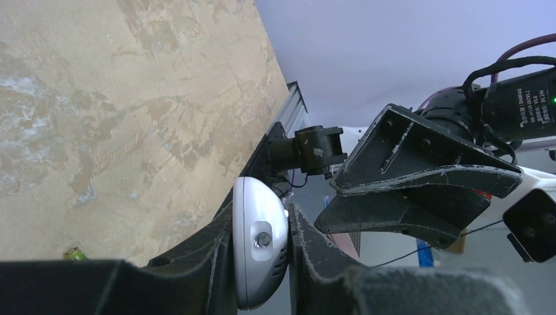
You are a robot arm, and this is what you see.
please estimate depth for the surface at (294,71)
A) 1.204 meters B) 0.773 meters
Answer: B
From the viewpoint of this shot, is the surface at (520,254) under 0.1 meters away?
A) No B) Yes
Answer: A
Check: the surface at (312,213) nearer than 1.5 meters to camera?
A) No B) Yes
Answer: B
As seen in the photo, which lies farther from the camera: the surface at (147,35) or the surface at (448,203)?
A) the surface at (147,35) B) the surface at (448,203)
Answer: A
